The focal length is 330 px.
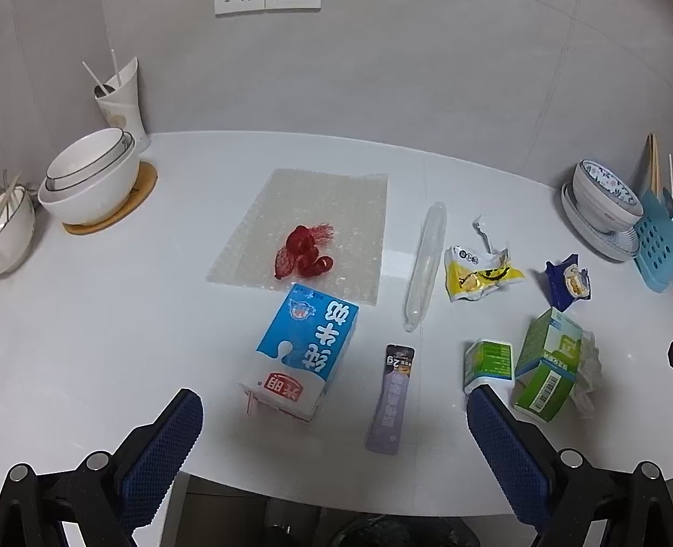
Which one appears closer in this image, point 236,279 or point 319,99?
point 236,279

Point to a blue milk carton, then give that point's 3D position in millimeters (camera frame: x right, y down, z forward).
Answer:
[301, 353], at (-28, 64, 261)

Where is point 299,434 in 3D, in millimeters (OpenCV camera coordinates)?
(-32, 137, 257)

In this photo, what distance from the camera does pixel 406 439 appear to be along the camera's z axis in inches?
10.17

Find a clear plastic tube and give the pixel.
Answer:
(424, 264)

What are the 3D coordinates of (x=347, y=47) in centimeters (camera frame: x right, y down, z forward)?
(1.7, -35.2, 42.6)

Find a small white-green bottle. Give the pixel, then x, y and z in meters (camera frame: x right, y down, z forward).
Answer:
[489, 366], at (0.135, 0.080, 0.261)

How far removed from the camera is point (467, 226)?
1.422 feet

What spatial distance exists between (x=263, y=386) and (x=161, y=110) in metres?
0.587

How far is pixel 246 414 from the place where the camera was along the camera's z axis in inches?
10.43

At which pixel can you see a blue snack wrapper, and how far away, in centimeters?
(569, 283), 33.5 centimeters

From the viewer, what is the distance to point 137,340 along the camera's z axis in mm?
300

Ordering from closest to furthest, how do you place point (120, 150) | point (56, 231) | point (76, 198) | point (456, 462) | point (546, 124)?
1. point (456, 462)
2. point (76, 198)
3. point (120, 150)
4. point (56, 231)
5. point (546, 124)

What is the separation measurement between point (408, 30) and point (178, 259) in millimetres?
458

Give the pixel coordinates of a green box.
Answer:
[547, 366]

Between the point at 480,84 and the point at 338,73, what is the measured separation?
22.7 centimetres

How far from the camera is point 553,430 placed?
259 mm

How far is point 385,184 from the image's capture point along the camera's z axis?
47.7 centimetres

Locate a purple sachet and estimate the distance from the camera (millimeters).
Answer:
[392, 398], 277 millimeters

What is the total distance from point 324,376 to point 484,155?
0.493 metres

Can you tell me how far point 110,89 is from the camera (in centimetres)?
41.7

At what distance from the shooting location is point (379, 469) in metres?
0.241

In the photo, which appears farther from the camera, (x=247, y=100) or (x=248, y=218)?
(x=247, y=100)
